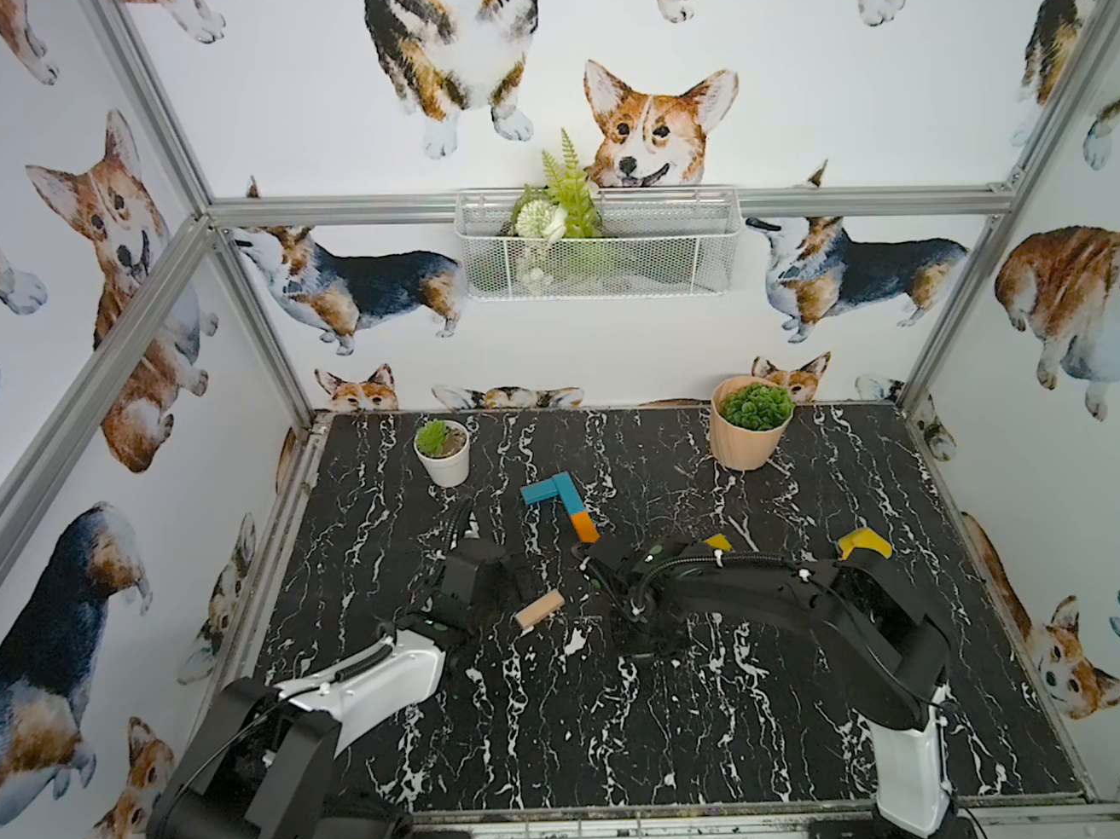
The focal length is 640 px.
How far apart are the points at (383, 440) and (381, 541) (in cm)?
23.3
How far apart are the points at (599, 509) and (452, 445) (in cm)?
27.3
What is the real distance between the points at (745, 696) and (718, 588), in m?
0.35
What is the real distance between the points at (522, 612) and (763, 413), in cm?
51.3
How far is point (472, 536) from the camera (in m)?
0.83
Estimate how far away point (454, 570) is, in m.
0.70
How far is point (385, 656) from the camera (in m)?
0.57
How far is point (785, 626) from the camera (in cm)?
56.8
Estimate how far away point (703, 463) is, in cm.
115.9
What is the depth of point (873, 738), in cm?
58.8
